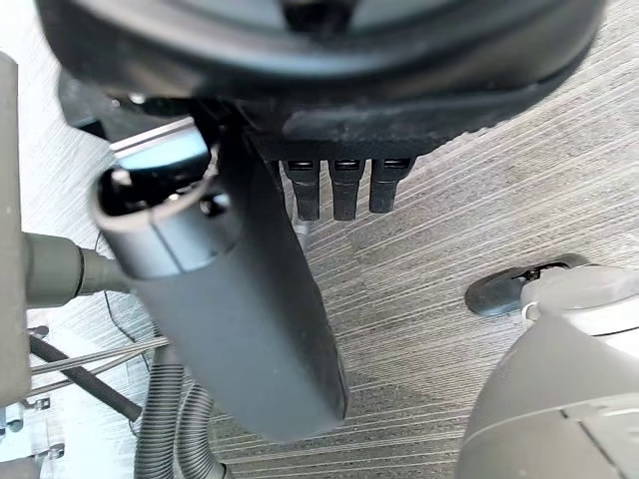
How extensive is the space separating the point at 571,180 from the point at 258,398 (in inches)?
25.82

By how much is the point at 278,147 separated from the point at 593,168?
0.642 metres

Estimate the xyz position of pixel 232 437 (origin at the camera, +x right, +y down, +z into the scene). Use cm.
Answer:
(-25.2, 53.6, 83.1)

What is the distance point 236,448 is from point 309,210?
89.9 centimetres

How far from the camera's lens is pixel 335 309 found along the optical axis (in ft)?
2.372

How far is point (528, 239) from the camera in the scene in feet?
1.797

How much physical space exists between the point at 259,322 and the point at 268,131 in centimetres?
4.0

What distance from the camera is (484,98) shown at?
49 millimetres

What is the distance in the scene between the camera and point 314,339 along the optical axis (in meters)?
0.069

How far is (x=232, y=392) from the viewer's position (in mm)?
64

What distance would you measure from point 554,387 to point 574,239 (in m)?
0.506

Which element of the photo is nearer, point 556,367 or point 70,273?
point 556,367

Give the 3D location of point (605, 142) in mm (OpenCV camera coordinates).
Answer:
(479, -172, 503)

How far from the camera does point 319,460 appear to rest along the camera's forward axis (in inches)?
28.03

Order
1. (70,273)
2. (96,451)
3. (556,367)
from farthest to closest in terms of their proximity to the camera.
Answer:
(96,451) > (70,273) > (556,367)

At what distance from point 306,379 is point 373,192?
0.107 meters

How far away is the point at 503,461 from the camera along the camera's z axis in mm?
112

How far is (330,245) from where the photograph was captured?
74.3 centimetres

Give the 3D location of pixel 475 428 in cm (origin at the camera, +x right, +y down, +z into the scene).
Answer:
(7.2, 8.8, 14.2)

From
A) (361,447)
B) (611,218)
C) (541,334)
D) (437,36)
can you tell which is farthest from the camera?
(361,447)

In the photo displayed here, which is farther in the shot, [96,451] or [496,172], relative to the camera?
[96,451]

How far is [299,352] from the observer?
64 mm

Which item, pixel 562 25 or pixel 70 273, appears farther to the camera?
pixel 70 273
